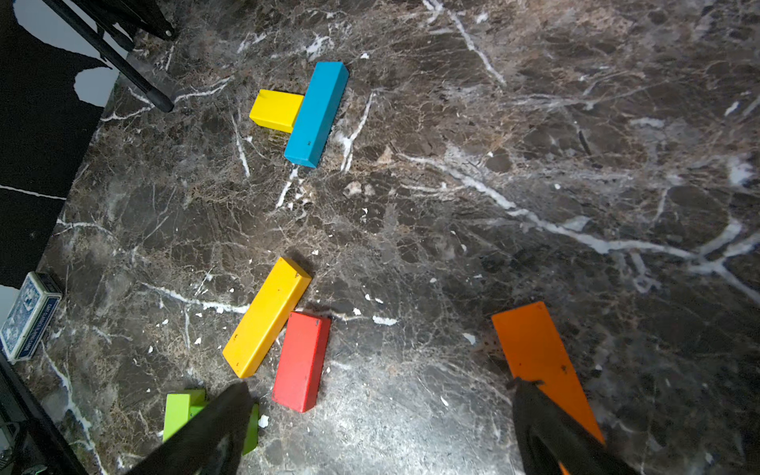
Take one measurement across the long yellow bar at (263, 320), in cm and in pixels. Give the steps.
Physical span ≈ 9.4 cm
Edge pixels: (233, 371), (297, 265)
Span in pixels = √((297 - 233)² + (371 - 265)²) = 124 px
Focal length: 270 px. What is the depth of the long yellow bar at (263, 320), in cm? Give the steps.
Depth = focal length · physical span / span in pixels = 270 · 9.4 / 124 = 20.5 cm
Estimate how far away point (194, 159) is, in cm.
31.2
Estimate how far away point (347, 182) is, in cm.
22.7
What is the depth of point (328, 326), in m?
0.203
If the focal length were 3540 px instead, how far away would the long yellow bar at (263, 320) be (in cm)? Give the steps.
Depth = focal length · physical span / span in pixels = 3540 · 9.4 / 124 = 268.4 cm
